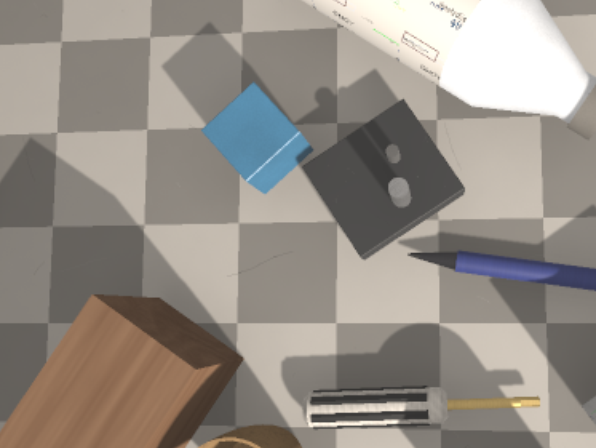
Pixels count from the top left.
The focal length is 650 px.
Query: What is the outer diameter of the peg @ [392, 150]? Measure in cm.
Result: 0.7
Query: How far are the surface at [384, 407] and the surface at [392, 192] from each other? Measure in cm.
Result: 11.3
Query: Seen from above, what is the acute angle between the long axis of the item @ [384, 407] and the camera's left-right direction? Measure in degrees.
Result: 2
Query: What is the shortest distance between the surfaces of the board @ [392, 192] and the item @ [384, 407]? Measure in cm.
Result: 7.0
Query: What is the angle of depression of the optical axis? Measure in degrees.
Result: 75
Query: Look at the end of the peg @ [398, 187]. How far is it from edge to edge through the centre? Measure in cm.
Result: 1.0
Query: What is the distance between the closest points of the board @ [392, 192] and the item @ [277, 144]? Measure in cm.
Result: 0.8
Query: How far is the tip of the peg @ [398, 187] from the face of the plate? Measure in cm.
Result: 3.0
